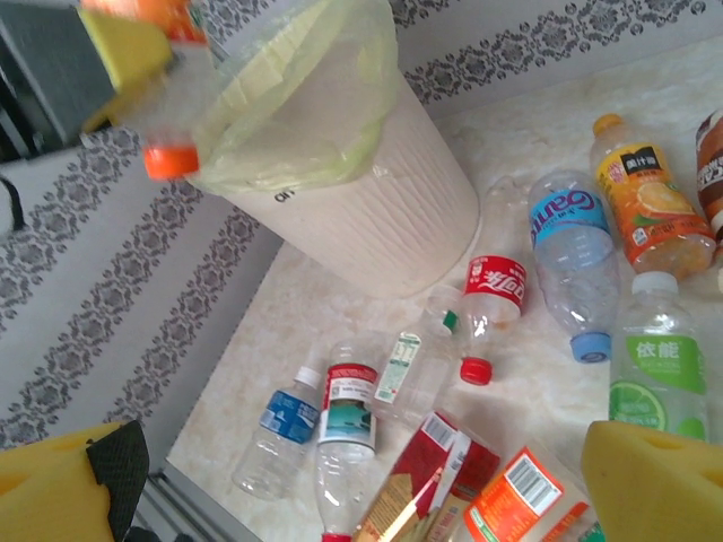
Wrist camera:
Work out the vector from the gripper's fingertips to the barcode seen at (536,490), giving x, y, z in mm along the camera axes x right, y down, z forward.
Answer: (124, 118, 222)
